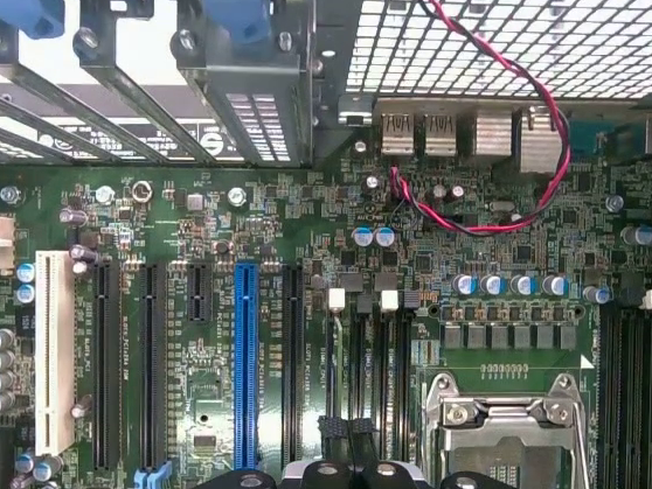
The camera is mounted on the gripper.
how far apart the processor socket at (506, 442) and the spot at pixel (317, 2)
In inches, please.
7.6
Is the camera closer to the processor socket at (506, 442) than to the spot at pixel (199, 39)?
No.
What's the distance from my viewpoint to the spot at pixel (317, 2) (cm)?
10.6
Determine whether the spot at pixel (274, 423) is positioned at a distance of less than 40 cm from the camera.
Yes.
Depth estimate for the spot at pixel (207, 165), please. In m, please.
0.203
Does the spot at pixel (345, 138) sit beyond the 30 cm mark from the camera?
No.
